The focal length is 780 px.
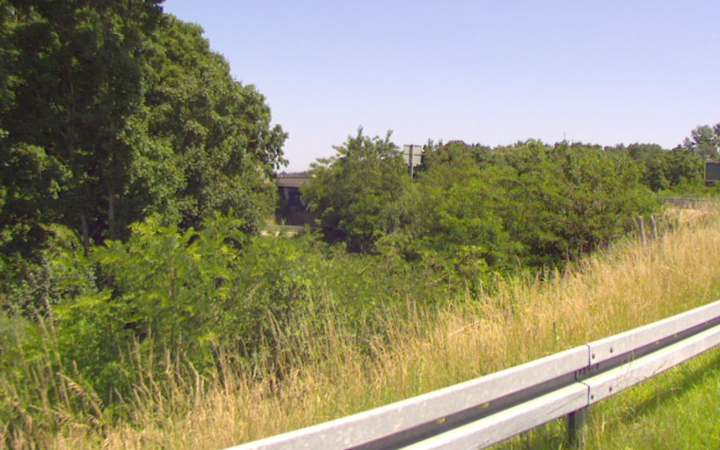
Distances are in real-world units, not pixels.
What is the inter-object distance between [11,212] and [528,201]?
19997mm

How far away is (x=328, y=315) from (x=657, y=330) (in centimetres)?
381

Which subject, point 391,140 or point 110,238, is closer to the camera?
point 110,238

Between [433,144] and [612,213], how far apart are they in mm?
28425

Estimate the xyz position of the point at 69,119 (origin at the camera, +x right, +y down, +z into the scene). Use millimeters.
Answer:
(-10792, -3748, 28327)

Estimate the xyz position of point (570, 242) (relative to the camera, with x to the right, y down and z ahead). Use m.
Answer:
(6.22, 0.49, 23.74)

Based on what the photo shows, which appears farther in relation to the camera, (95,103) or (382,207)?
(382,207)

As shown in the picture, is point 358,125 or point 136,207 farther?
point 358,125

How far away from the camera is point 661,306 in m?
9.38

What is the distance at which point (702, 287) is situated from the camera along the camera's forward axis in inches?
456

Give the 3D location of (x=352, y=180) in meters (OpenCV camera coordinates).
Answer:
(-0.65, -3.62, 65.18)

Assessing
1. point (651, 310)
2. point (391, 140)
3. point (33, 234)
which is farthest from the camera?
point (391, 140)

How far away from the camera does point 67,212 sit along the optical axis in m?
29.0

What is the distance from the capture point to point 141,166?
27.5 m

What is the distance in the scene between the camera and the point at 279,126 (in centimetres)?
5672

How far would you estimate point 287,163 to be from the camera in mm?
58601

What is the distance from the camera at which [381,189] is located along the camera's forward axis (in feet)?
216

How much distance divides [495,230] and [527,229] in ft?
9.49

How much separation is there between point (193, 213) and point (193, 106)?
442cm

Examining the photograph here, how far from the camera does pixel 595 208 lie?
2421cm

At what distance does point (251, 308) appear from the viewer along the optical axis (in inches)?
349

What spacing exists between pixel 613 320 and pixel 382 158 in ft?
182

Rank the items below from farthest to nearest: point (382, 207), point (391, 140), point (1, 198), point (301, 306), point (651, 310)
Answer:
point (391, 140)
point (382, 207)
point (1, 198)
point (651, 310)
point (301, 306)
